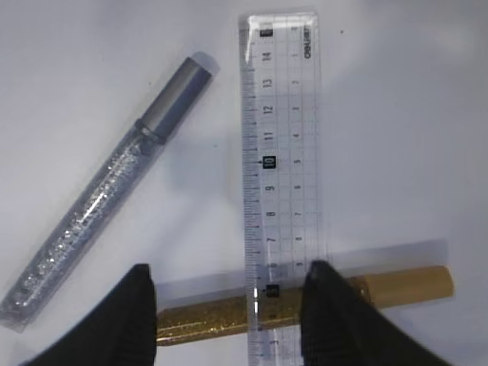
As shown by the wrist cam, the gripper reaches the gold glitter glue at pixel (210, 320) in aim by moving down.
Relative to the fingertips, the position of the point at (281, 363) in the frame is lower.
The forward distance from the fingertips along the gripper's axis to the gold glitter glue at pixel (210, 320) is 1.8 in.
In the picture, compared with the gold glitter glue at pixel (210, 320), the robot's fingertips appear higher.
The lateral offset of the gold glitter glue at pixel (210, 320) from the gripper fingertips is 0.2 in to the left.
